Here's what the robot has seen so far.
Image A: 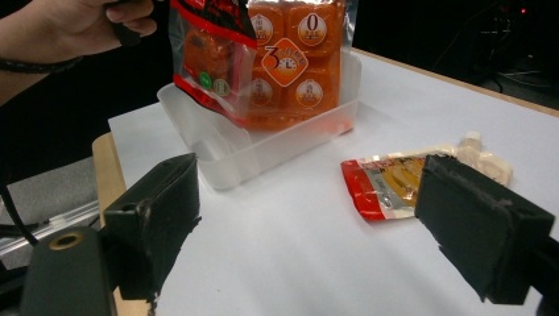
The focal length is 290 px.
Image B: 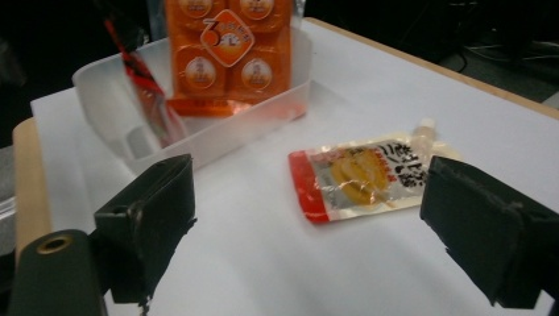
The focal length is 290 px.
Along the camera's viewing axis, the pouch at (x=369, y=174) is 263 mm out.
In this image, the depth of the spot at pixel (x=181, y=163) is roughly 86 mm.
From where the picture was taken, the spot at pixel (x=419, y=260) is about 222 mm away.
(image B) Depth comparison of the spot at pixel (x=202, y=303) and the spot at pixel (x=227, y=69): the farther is the spot at pixel (x=227, y=69).
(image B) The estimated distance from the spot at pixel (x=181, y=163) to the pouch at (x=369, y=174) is 210 mm.
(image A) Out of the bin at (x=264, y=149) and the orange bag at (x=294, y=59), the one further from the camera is the orange bag.
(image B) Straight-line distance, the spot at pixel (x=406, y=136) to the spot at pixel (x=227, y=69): 220 mm.
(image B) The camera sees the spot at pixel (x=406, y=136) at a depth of 314 mm.
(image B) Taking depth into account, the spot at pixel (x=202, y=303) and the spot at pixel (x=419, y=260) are 170 mm apart.
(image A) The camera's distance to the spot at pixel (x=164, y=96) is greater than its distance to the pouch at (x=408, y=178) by 75 mm.
